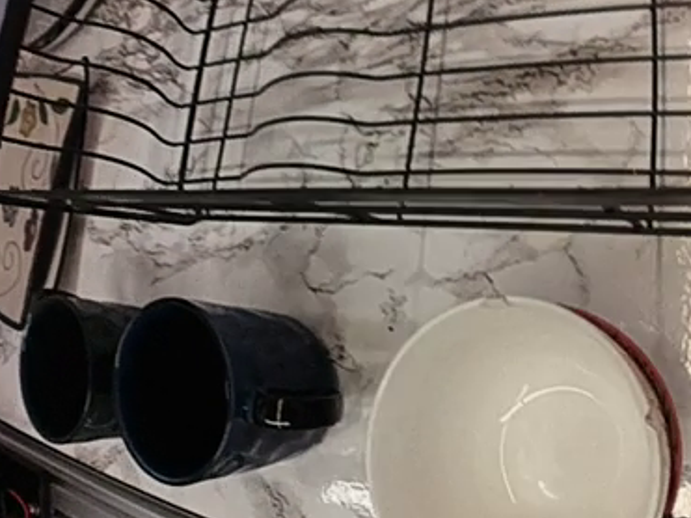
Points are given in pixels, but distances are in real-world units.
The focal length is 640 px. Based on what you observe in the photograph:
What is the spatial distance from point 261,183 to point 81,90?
21.0 centimetres

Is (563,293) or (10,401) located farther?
(10,401)

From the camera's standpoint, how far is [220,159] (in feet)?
1.355

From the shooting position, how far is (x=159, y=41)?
18.84 inches

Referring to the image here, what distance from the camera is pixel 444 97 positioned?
32.5 centimetres

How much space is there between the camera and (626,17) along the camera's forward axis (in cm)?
27.3

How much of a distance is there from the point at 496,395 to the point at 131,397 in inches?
7.27

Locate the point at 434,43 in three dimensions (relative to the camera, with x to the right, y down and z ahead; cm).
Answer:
(4.7, -11.7, 33.3)

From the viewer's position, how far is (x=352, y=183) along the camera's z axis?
352 mm

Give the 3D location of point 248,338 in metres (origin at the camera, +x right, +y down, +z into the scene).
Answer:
(-0.044, 0.036, 0.290)

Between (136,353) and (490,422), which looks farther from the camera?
(136,353)

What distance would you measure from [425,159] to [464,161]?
22 millimetres

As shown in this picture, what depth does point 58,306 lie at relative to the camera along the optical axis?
36.9 centimetres

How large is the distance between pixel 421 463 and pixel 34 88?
0.488m

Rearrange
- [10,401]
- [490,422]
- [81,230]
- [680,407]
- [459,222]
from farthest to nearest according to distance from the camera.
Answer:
[10,401] > [81,230] > [459,222] > [490,422] > [680,407]

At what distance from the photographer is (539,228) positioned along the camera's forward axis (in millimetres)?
289

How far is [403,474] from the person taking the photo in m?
0.244

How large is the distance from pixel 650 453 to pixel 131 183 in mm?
404

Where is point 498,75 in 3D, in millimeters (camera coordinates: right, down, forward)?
(76, -93, 310)

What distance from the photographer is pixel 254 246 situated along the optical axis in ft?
1.269

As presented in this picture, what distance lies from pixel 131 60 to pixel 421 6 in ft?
0.892

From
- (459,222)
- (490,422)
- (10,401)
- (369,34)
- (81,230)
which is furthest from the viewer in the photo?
(10,401)

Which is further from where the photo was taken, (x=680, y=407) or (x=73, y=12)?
(x=73, y=12)
